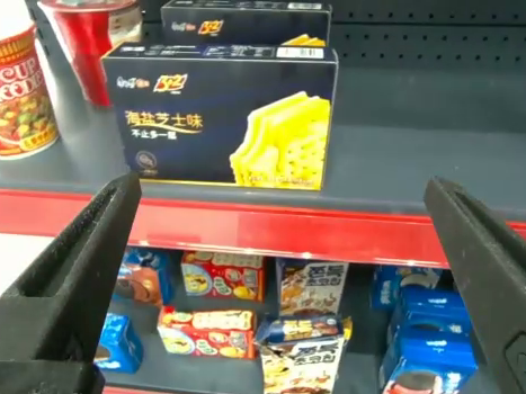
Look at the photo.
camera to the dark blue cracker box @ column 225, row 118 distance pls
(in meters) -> 0.291 m
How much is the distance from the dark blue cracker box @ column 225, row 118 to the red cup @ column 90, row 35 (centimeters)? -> 22.0 cm
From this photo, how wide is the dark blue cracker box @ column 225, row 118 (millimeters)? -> 114 mm
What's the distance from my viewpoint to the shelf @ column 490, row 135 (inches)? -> 15.0 in
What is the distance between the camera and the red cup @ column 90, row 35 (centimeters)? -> 39.4 cm
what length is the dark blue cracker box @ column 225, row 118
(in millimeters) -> 174 mm
